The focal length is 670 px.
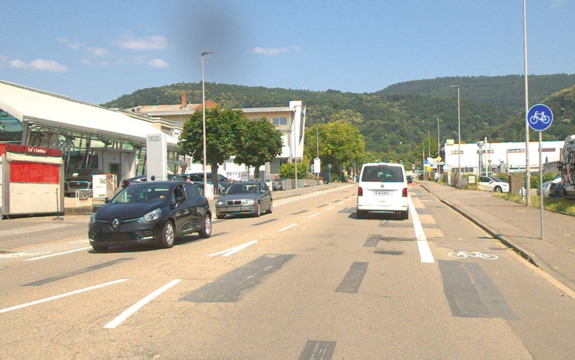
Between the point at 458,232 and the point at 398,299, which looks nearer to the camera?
the point at 398,299

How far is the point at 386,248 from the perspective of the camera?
14480 mm

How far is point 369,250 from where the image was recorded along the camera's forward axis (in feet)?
45.7

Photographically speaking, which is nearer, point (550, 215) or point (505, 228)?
point (505, 228)

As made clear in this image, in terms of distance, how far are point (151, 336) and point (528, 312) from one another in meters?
4.47

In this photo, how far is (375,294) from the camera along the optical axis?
904cm

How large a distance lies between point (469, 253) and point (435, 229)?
5.81 meters

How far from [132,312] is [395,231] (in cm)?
1219

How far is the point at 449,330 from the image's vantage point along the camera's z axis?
6.93 m

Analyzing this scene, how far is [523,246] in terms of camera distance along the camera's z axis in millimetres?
14216

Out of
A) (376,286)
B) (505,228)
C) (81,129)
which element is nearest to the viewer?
(376,286)

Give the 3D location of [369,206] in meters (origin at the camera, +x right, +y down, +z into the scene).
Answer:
(2.90, 0.88, 23.27)

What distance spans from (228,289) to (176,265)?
2.79 m

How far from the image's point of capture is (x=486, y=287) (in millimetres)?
9523

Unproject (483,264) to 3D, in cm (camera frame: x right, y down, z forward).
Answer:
(369, 150, 1231)

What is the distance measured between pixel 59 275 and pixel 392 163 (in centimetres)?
1425

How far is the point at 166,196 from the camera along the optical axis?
17.2 m

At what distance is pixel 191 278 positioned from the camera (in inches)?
403

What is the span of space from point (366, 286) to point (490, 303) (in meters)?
1.88

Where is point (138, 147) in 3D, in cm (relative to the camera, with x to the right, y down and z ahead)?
(-1126, -232, 5150)

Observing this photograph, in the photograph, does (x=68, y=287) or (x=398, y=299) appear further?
(x=68, y=287)

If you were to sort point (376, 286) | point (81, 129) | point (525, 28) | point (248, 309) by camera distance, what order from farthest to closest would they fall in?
point (81, 129), point (525, 28), point (376, 286), point (248, 309)

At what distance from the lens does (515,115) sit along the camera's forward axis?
15572mm
